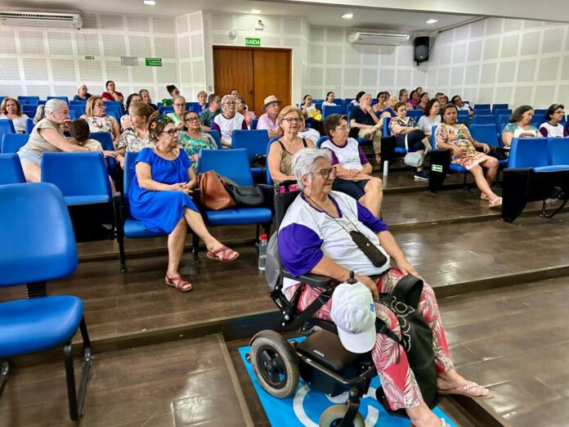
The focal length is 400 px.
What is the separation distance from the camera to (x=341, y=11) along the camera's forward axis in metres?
9.55

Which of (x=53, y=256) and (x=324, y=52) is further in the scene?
(x=324, y=52)

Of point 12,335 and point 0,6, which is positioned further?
point 0,6

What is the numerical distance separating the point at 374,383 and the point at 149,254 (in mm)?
2001

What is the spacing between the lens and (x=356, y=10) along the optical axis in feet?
31.2

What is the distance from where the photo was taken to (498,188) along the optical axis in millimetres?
5121

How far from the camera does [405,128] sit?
5.74m

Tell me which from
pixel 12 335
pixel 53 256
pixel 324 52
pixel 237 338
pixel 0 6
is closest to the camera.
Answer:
pixel 12 335

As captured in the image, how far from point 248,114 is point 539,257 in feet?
15.1

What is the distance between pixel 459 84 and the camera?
38.5 ft

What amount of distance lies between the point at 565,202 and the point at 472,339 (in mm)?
2888

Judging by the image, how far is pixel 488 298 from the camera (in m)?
2.63

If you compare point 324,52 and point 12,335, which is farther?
point 324,52

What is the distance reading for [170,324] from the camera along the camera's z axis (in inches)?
84.0

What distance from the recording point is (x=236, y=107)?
5.78m

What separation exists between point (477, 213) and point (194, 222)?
3011 millimetres

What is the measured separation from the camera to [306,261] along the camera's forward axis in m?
1.61

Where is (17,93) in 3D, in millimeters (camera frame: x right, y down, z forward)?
(-6573, -2949, 9805)

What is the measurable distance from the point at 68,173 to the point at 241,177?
1268 millimetres

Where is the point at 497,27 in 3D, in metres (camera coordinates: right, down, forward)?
(5.44, -4.76, 10.18)

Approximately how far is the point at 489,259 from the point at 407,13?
8.61 meters

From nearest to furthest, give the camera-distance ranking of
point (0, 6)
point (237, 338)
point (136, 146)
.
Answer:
point (237, 338) → point (136, 146) → point (0, 6)

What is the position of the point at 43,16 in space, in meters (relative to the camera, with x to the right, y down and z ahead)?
(-5.49, -4.48, 9.08)
